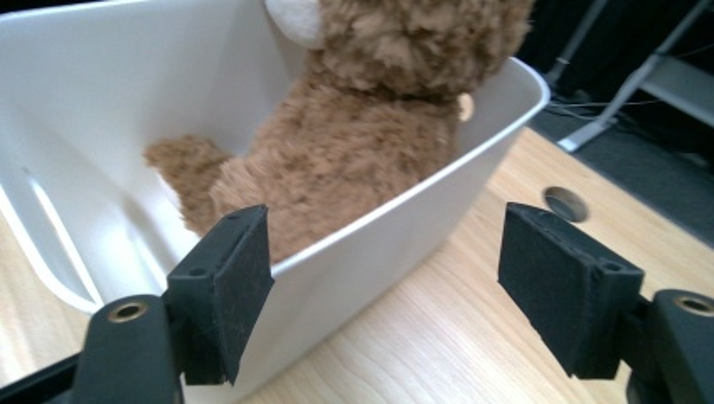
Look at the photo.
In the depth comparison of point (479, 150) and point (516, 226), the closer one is point (516, 226).
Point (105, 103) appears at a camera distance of 23.1 centimetres.
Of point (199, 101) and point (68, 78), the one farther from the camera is point (199, 101).
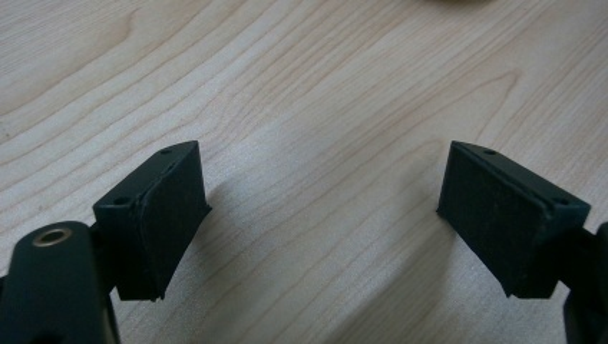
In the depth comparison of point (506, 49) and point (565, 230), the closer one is point (565, 230).
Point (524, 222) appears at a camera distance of 6.9 centimetres.
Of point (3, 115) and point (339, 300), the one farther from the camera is point (3, 115).
